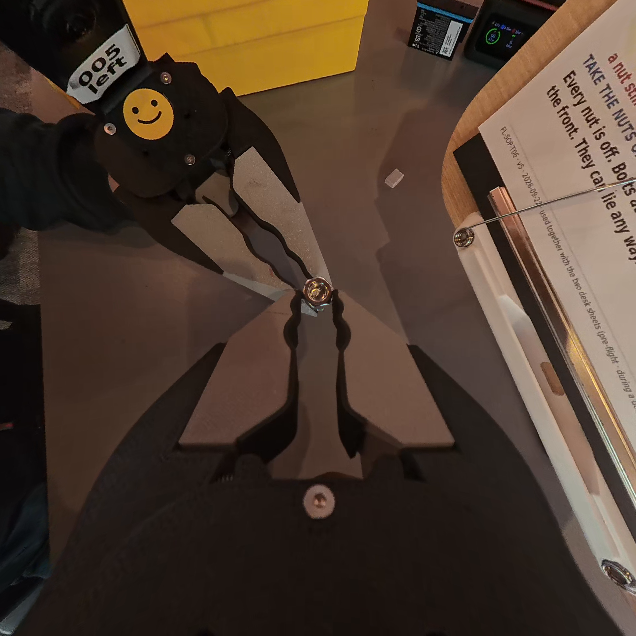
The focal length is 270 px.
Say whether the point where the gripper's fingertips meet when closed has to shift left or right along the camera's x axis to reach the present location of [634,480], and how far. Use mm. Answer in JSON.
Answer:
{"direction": "right", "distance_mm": 158}

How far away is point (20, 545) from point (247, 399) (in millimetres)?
467

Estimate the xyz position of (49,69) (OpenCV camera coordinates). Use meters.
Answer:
(-0.103, -0.095, 0.103)

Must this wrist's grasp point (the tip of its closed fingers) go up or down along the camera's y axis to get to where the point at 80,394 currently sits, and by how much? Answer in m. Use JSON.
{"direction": "down", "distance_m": 0.086}

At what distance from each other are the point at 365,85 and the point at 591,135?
0.243m

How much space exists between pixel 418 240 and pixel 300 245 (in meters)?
0.148

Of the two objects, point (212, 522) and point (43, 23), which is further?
point (43, 23)

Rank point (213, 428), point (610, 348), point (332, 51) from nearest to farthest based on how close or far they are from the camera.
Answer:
point (213, 428), point (610, 348), point (332, 51)

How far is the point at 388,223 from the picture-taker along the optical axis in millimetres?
263

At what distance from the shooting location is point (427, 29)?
27.0 cm

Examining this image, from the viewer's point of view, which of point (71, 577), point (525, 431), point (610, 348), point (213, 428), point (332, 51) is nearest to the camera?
point (71, 577)

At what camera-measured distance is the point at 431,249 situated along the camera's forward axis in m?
0.257

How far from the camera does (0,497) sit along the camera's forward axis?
280mm

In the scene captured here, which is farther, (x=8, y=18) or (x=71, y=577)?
(x=8, y=18)

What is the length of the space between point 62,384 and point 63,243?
14.2 cm

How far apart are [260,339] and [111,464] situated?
0.171 ft

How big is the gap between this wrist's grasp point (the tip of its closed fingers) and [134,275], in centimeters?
21.5

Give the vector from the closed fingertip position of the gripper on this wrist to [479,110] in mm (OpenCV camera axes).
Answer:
(96, -110, 6)

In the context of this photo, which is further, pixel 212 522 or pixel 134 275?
pixel 134 275

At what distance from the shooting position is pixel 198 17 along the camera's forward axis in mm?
212

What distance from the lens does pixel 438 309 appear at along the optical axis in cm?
24.9

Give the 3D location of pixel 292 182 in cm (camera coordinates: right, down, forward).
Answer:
(-1.5, -8.1, 15.8)

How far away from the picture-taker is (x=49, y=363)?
0.255m

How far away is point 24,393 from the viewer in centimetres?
32.6

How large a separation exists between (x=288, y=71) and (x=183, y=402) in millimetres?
338

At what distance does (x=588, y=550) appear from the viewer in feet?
0.704

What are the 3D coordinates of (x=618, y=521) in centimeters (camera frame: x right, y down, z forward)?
(15.1, 10.2, 13.4)
